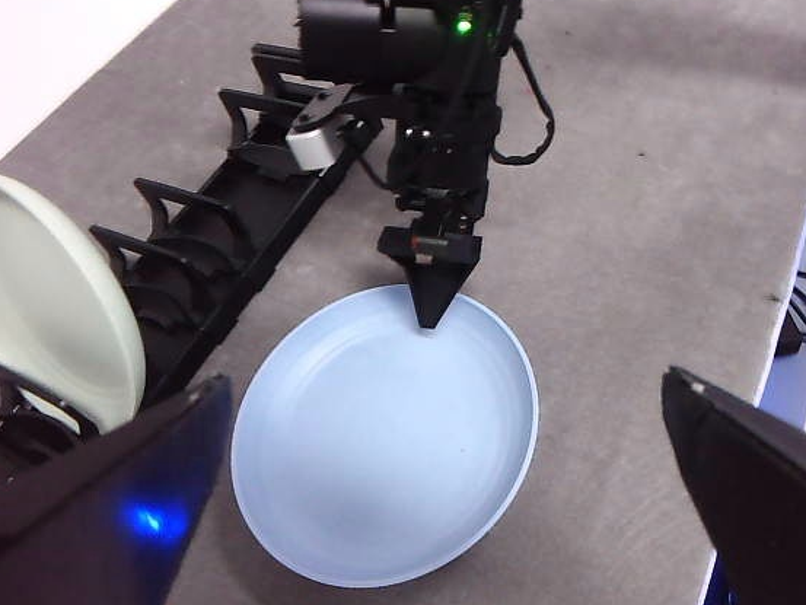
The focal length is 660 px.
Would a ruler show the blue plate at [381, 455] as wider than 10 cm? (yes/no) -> yes
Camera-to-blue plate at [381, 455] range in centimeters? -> 43.2 cm
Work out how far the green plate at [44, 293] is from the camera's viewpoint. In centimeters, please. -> 46.3 cm
